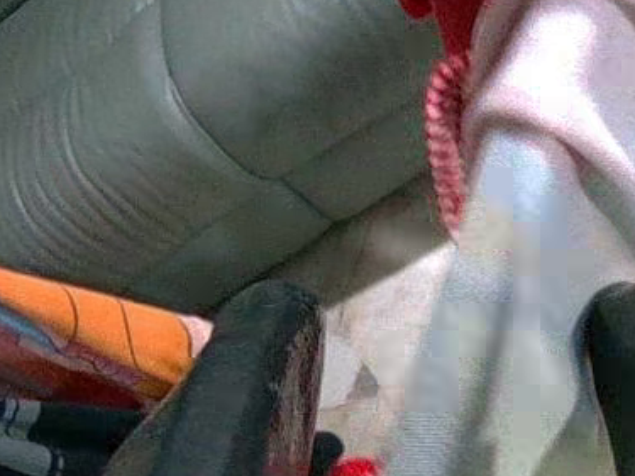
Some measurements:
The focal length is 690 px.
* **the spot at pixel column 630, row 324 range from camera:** 8.0 cm.
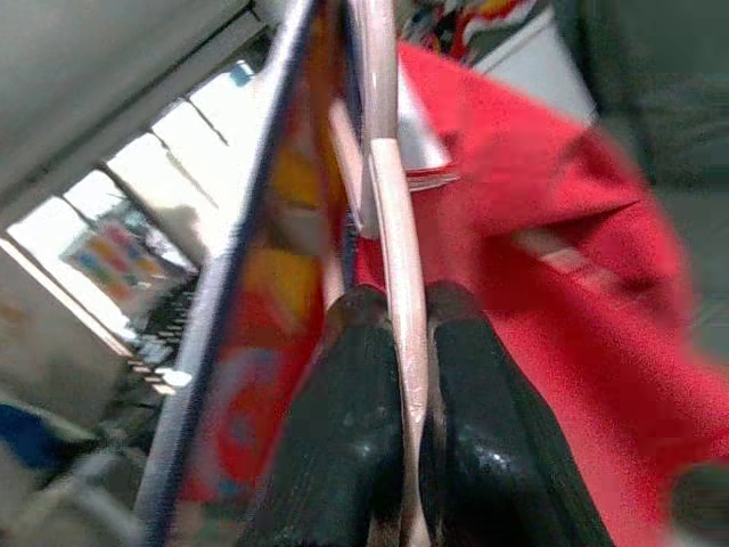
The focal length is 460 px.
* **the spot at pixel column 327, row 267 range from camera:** 14.2 cm.
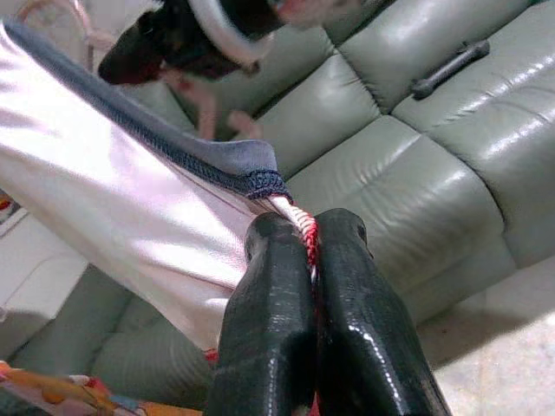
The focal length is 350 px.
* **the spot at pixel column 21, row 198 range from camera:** 16.6 cm.
